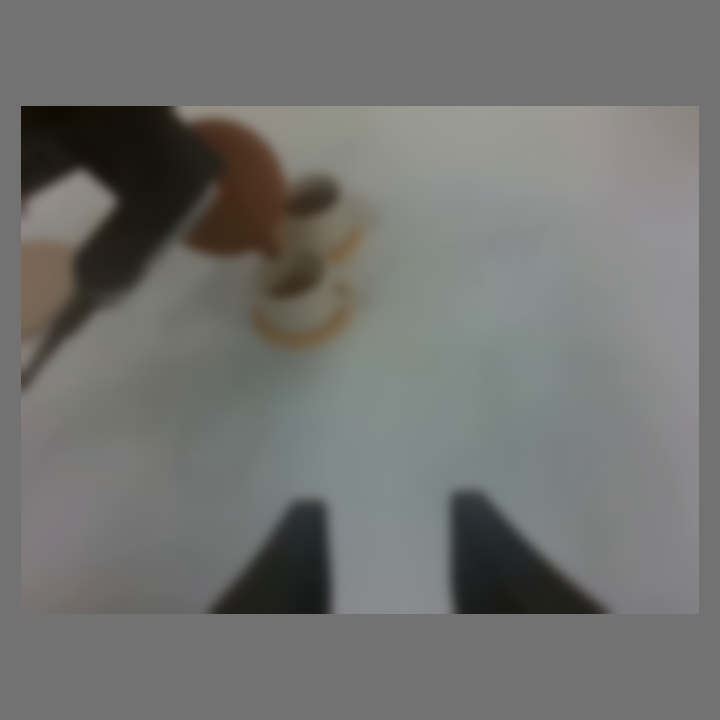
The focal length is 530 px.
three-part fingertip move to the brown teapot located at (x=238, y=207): left 0.079m, up 0.036m and forward 0.263m
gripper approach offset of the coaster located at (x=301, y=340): 0.342m
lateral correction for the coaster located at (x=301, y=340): left
